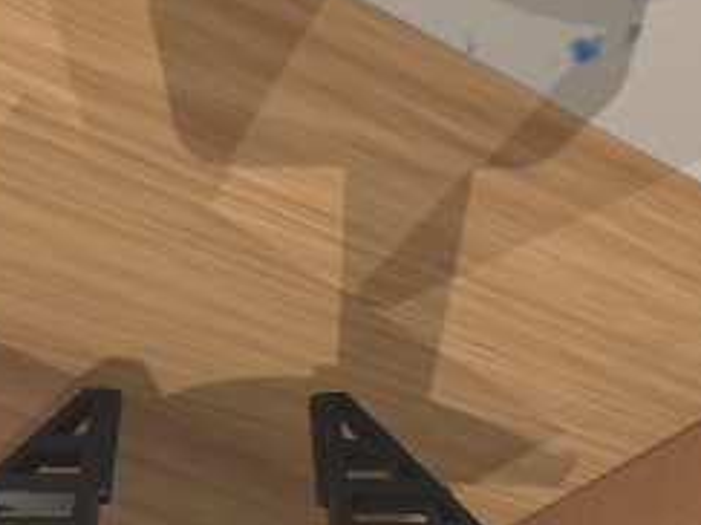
Question: Find the depth of the spot at (x=584, y=373). Round it. Don't use digits.
Answer: thirteen centimetres

Question: The spot at (x=356, y=56) and the spot at (x=546, y=266): which is further from the camera?
Answer: the spot at (x=546, y=266)

Question: Depth check: which is nearer the camera, the spot at (x=670, y=402) or the spot at (x=62, y=399)?
Answer: the spot at (x=62, y=399)

Question: What depth does the camera see the spot at (x=468, y=134) at? Round it. Don't use digits.
Answer: nine centimetres

Question: What distance separates the spot at (x=90, y=186) from the camera? Round it. Don't use digits.
Answer: nine centimetres

